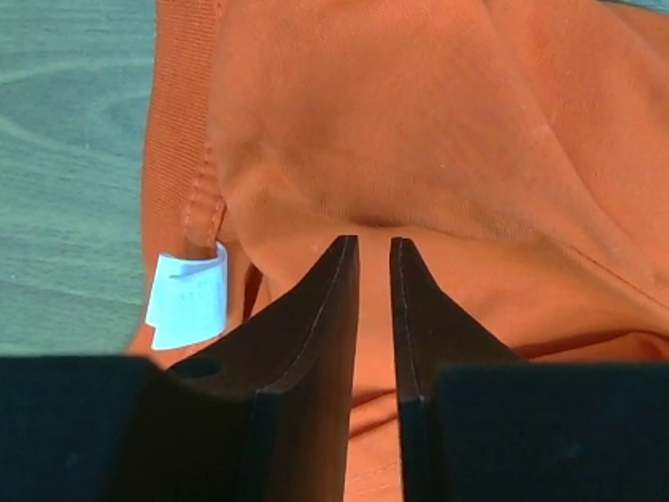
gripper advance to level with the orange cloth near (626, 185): 0.6 in
